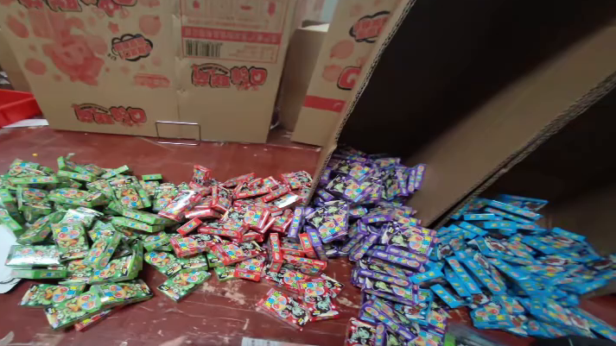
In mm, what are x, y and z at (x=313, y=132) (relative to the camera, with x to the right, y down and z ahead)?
(4, -172, 1035)

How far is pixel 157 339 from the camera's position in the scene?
30.1cm

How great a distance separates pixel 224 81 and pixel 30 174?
611 mm

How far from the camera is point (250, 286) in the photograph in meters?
0.43

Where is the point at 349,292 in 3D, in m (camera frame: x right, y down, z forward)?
(0.075, 0.284, 0.478)

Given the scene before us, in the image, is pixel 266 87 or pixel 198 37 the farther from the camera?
pixel 266 87

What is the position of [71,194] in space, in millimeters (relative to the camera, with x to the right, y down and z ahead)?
(-438, 43, 420)

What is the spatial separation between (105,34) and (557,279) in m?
1.18

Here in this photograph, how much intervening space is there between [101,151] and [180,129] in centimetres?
27.7

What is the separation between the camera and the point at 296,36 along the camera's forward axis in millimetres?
1001

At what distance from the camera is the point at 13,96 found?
2.914ft

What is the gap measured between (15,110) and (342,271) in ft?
4.16

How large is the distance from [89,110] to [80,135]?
0.13 m

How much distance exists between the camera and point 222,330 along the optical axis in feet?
1.12

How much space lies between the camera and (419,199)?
0.69 metres

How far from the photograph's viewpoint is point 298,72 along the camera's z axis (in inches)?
39.77

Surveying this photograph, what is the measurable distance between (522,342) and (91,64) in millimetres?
1266

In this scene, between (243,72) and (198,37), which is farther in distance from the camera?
(243,72)

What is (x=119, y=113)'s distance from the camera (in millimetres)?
834

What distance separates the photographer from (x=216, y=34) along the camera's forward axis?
774mm
